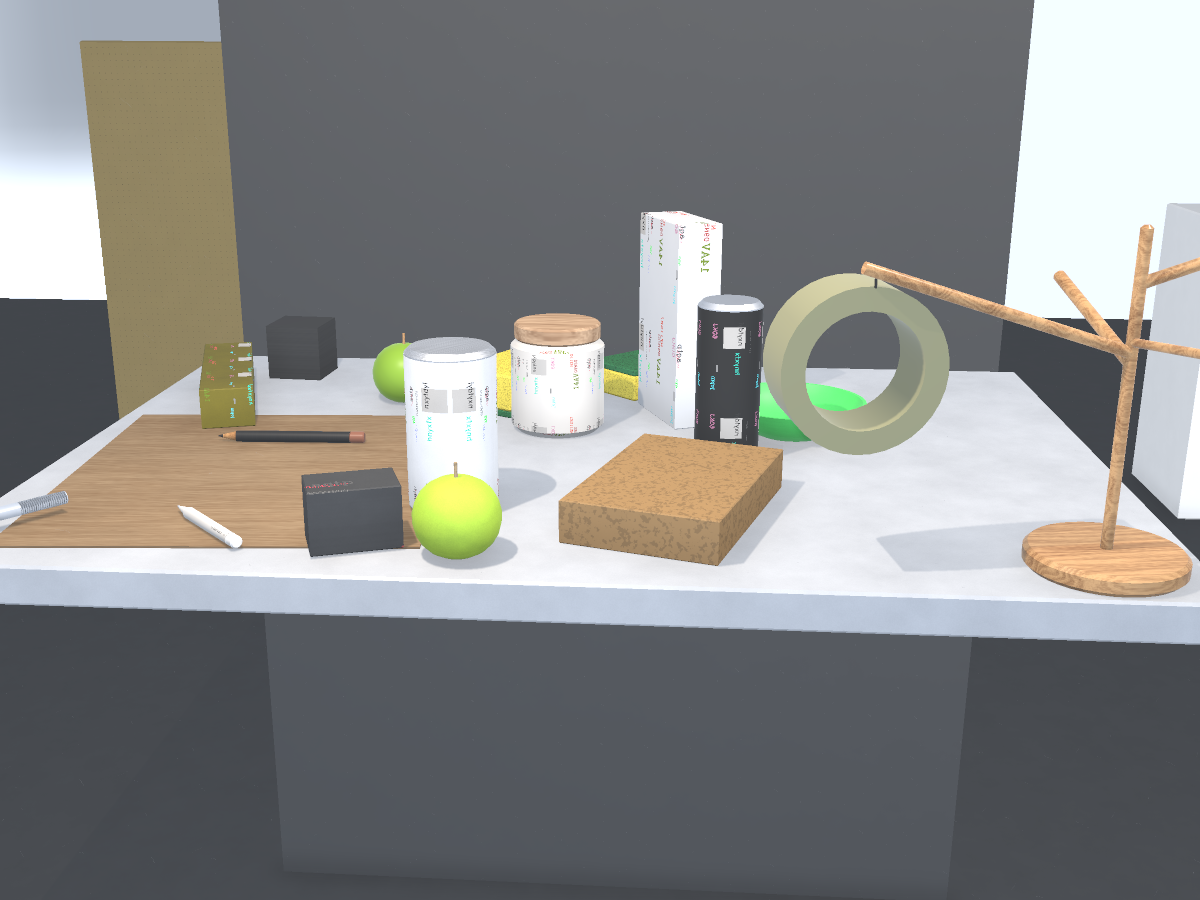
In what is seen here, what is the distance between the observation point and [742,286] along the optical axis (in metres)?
1.507

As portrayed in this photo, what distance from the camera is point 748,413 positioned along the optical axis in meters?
1.063

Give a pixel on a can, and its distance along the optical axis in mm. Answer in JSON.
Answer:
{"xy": [450, 410], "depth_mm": 919}

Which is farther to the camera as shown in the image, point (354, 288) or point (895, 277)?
point (354, 288)

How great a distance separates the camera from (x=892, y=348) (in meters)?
1.516

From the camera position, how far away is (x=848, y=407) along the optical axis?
1.182m

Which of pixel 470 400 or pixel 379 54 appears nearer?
pixel 470 400

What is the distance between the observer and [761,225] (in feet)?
4.873

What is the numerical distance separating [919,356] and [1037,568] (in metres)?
0.163

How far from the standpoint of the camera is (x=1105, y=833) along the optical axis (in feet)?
6.169

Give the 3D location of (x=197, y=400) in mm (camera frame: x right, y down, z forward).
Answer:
(-387, -48, 1265)

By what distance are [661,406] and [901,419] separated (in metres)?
0.404

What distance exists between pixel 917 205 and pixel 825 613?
0.766m

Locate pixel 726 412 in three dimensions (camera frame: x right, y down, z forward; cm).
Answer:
(10.2, -3.0, 105.8)

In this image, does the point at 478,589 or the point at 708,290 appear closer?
the point at 478,589

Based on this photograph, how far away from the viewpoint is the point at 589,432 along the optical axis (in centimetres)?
116.0

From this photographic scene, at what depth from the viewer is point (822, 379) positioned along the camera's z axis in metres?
1.359

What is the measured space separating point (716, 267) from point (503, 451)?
246mm
